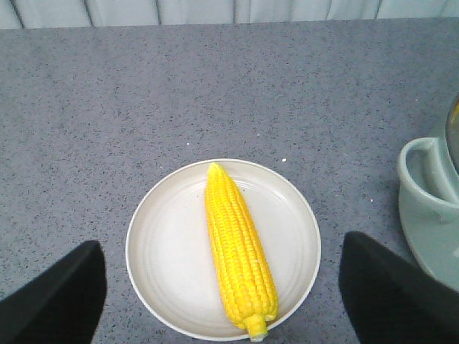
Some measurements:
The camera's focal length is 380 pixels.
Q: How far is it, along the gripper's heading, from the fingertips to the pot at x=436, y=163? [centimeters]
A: about 18.9 cm
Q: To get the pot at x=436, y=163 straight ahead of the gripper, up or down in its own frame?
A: down
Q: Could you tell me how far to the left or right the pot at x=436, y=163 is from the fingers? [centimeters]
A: 17.8 cm right
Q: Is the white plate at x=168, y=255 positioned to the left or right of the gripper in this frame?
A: left
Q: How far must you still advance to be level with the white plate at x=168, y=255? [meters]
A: about 0.232 m
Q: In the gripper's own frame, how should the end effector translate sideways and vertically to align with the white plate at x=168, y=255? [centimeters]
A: 5.2 cm left, 15.8 cm down
